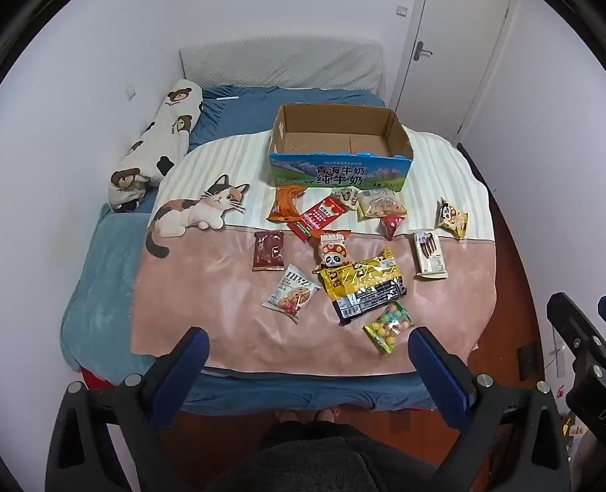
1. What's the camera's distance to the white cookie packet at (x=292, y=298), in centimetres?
46.5 cm
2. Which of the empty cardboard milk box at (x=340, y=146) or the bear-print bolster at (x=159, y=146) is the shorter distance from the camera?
The empty cardboard milk box
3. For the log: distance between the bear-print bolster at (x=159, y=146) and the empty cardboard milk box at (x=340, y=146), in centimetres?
92.4 cm
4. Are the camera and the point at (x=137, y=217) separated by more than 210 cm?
No
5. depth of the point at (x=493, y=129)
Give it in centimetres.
141.7 cm
